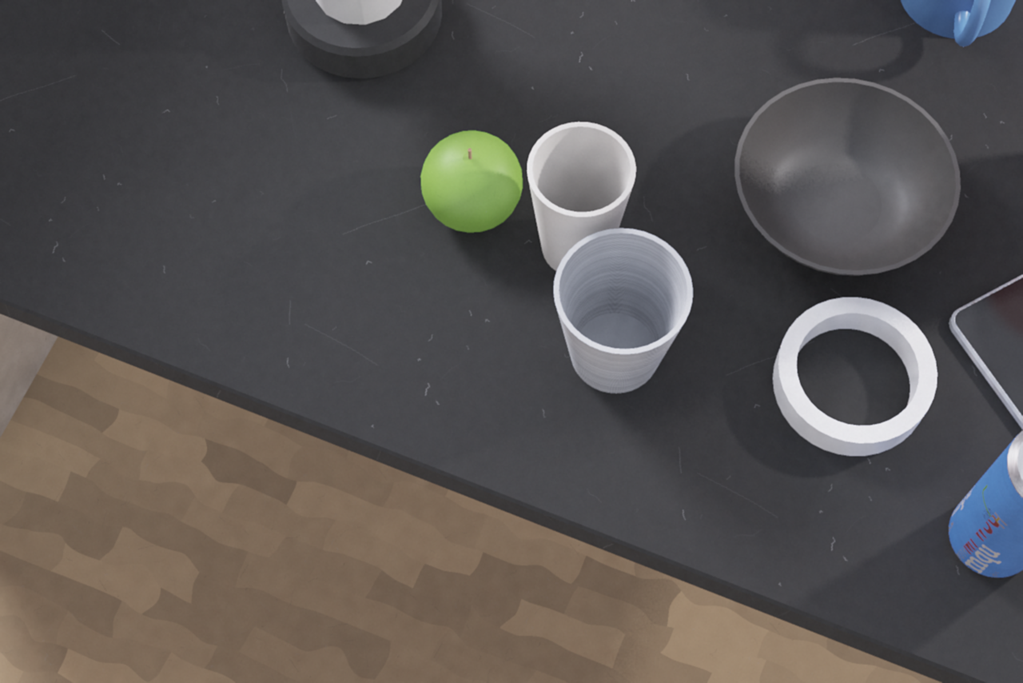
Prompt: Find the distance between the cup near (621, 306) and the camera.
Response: 100 cm

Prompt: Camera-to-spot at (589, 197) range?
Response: 101 cm

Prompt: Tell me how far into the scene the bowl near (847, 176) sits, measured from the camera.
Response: 104 cm

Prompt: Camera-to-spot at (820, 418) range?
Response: 95 cm

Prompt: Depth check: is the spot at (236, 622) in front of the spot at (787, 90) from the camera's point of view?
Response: no

